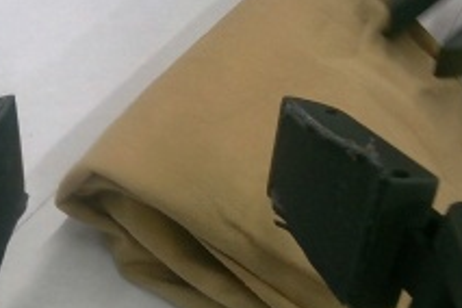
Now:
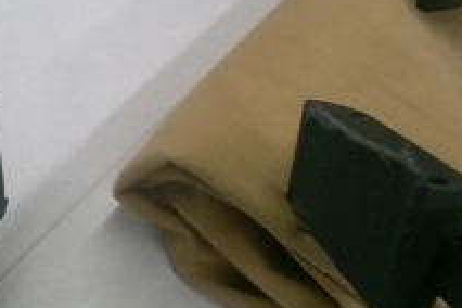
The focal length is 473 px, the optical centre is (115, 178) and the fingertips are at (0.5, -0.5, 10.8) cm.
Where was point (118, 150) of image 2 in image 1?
[64, 167]
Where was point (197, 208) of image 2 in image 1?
[126, 212]
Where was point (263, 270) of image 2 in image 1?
[189, 262]
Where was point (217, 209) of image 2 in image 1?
[142, 212]
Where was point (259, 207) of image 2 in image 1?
[177, 208]
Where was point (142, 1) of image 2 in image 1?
[92, 37]
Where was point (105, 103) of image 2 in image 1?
[56, 127]
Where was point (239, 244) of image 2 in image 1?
[164, 242]
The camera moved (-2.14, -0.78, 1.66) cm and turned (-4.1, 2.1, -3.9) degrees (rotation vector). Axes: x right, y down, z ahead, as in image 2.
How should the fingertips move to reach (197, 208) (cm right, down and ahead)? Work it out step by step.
Same point in image 1: (126, 212)
Lens distortion: small
Corrected for the turn = (126, 212) rotated by (4.1, -2.1, 3.9) degrees = (107, 178)
Shift in x = 107 - 197 = -90 px
Pixels from centre = 107 - 115 = -8 px
Depth = (focal length · move right - pixels from centre · move ahead) / shift = (473 · (-2.14) - (-8) · 1.66) / (-90) = (-1012.22 - (-13.28)) / (-90) = -998.94 / (-90) = 11.1 cm
Right of the camera = (x - centre x) · depth / focal length = (197 - 115) · 11.1 / 473 = 1.9 cm
Down from the camera = (y - centre y) · depth / focal length = (208 - 178) · 11.1 / 473 = 0.7 cm
Offset = (right, down, depth) - fingertips = (1.9, 0.7, 11.1) - (0.5, -0.5, 10.8) = (1.4, 1.2, 0.3) cm
Is that point where the fingertips would close? maybe
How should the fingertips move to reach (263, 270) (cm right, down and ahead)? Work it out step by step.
Same point in image 1: (189, 262)
Lens distortion: small
Corrected for the turn = (189, 262) rotated by (4.1, -2.1, 3.9) degrees = (166, 231)
Shift in x = 166 - 263 = -97 px
Pixels from centre = 166 - 115 = 51 px
Depth = (focal length · move right - pixels from centre · move ahead) / shift = (473 · (-2.14) - 51 · 1.66) / (-97) = (-1012.22 - 84.66) / (-97) = -1096.88 / (-97) = 11.3 cm
Right of the camera = (x - centre x) · depth / focal length = (263 - 115) · 11.3 / 473 = 3.5 cm
Down from the camera = (y - centre y) · depth / focal length = (270 - 178) · 11.3 / 473 = 2.2 cm
Offset = (right, down, depth) - fingertips = (3.5, 2.2, 11.3) - (0.5, -0.5, 10.8) = (3.0, 2.7, 0.5) cm
Is that point where the fingertips would close? no
